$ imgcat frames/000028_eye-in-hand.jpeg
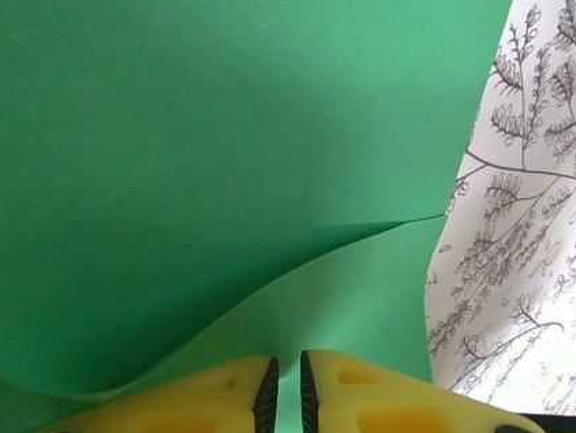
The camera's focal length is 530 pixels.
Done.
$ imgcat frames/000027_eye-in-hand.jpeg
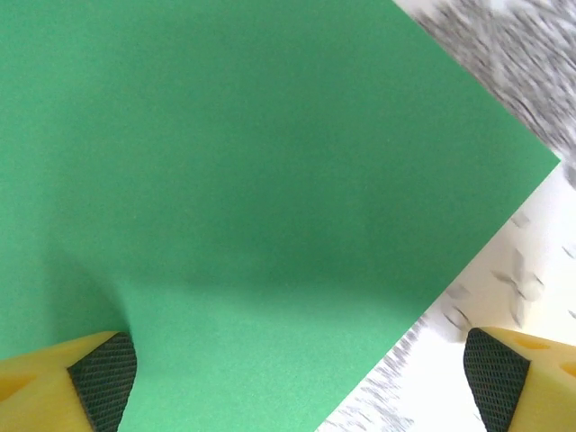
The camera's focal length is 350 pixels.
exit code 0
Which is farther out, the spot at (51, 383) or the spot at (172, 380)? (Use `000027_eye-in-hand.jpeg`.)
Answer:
spot at (172, 380)
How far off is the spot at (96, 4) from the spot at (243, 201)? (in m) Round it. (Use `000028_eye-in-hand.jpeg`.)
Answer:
0.03
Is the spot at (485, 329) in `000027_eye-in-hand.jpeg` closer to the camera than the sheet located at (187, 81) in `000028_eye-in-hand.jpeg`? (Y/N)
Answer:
N.
